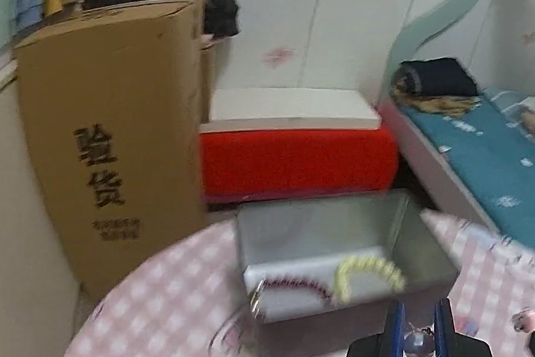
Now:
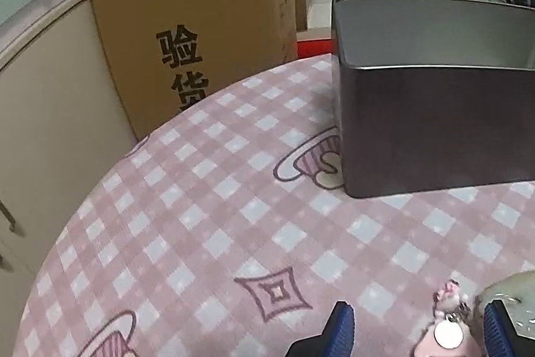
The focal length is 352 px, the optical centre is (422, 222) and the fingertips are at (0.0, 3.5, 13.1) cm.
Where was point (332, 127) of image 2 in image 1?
[245, 304]
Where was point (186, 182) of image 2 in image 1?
[147, 353]
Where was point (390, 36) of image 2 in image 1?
[280, 234]
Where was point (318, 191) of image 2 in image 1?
out of view
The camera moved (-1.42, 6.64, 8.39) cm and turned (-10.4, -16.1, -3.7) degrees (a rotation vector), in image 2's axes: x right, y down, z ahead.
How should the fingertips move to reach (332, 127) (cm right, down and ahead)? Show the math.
Same point in image 1: (245, 304)
Lens distortion: too large to triangulate
Estimated depth: about 19.8 cm
Right of the camera: about -5.3 cm
Down from the camera: about -5.6 cm
From the fingertips = (right, down, depth) - fingertips = (-5.3, -5.6, 19.8) - (0.0, 3.5, 13.1) = (-5.3, -9.1, 6.7) cm
Between the fingers? no
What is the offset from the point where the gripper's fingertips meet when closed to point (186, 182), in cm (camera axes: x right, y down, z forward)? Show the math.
Same point in image 1: (147, 353)
Lens distortion: too large to triangulate
Estimated depth: about 16.0 cm
Right of the camera: about -12.9 cm
Down from the camera: about -2.2 cm
From the fingertips = (right, down, depth) - fingertips = (-12.9, -2.2, 16.0) - (0.0, 3.5, 13.1) = (-12.9, -5.7, 2.9) cm
Between the fingers? no
